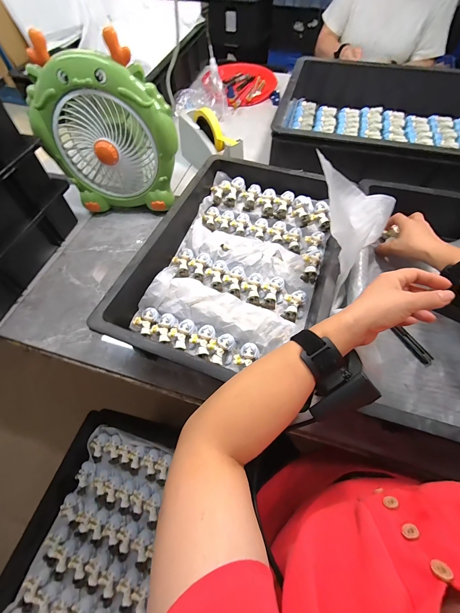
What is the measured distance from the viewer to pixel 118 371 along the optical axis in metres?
0.402

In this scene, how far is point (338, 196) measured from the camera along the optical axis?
1.188 ft

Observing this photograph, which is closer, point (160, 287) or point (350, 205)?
point (350, 205)

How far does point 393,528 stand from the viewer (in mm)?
201

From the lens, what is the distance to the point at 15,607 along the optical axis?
535mm

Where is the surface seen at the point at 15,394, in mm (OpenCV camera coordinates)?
(-1486, 612, 1761)

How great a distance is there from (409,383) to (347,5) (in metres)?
1.217

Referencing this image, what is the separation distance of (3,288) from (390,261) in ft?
2.359

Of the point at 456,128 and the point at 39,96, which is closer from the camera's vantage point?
the point at 39,96

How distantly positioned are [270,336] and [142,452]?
1.564ft

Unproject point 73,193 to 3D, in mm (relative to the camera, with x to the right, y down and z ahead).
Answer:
(-327, -236, 530)

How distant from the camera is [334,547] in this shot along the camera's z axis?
18.9cm

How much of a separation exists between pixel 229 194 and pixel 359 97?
65.8cm

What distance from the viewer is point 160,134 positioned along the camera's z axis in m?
0.454

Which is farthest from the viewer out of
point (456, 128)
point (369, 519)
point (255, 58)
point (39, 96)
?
point (255, 58)

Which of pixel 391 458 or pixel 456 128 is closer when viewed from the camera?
pixel 391 458

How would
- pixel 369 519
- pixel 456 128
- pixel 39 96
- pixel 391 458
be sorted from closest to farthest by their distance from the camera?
pixel 369 519 → pixel 391 458 → pixel 39 96 → pixel 456 128

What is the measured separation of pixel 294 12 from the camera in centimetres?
146.5

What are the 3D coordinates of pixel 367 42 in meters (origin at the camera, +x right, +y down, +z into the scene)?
(0.474, -0.908, 0.873)

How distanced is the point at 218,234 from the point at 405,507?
0.471 m

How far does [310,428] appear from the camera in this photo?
1.201 feet

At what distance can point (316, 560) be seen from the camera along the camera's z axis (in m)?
0.178

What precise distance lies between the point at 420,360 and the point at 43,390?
7.713ft
